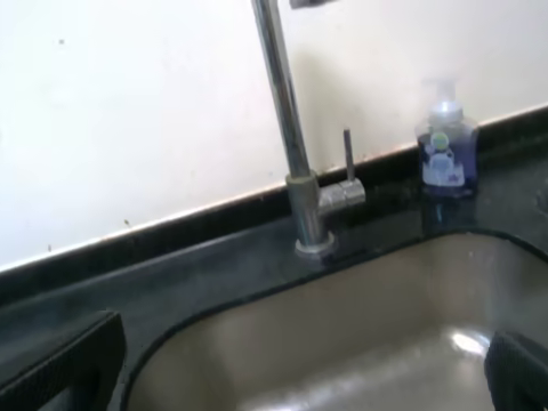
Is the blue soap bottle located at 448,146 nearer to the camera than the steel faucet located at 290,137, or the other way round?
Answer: the steel faucet
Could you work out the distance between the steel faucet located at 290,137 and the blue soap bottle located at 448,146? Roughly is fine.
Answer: around 24 centimetres
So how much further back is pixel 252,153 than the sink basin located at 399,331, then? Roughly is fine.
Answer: around 10 centimetres
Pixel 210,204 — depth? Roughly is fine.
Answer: around 57 centimetres
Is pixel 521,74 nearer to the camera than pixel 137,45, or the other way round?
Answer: pixel 137,45
